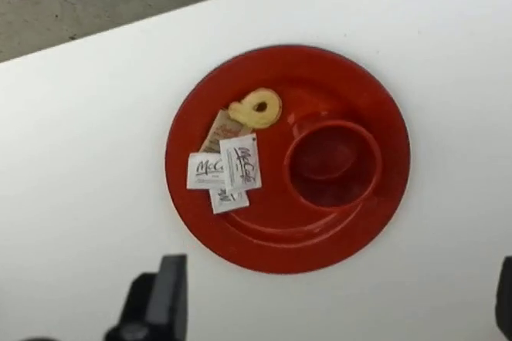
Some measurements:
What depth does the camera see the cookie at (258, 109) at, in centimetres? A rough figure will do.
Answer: 59 cm
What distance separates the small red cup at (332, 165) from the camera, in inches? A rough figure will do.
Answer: 24 in
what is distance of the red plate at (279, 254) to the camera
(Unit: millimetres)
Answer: 653 mm
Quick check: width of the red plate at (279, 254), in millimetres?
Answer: 263 mm
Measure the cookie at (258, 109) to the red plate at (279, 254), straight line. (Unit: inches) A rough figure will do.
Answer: 7 in
